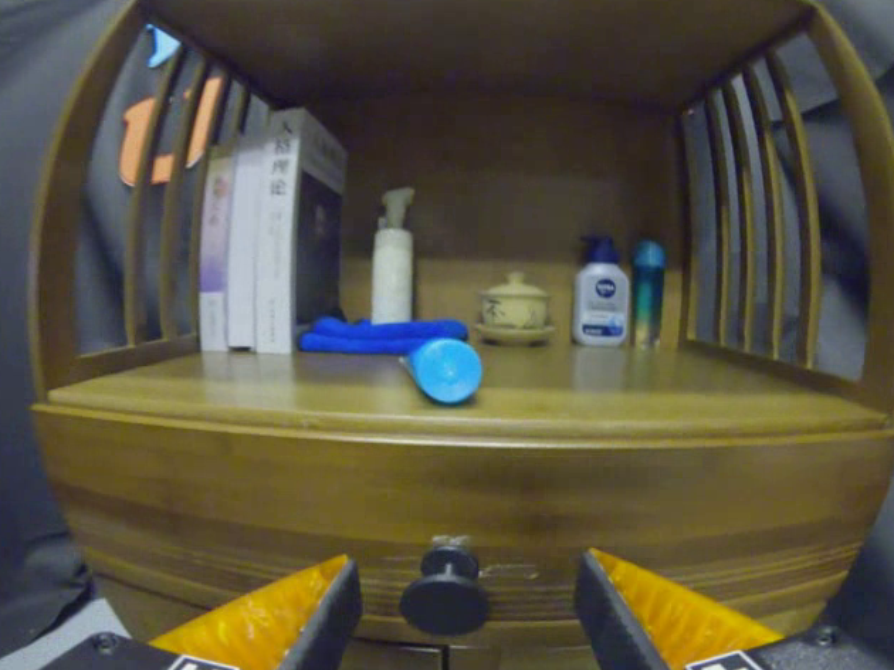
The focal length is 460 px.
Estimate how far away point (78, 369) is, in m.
0.228
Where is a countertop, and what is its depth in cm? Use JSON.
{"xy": [626, 405], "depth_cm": 22.3}
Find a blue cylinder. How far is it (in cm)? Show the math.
Pixel: (444, 369)
Opposite edges: (409, 371), (481, 371)
Apparent span = 481 − 409 = 72 px
True span ≈ 3.4 cm
Distance = focal length × true span ÷ apparent span = 460 × 3.4 ÷ 72 = 21.7 cm
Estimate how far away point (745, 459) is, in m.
0.185
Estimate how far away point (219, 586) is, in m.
0.203
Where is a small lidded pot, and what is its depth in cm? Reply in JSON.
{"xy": [515, 310], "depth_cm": 44.9}
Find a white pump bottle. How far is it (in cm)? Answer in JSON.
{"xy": [393, 260], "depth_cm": 46.5}
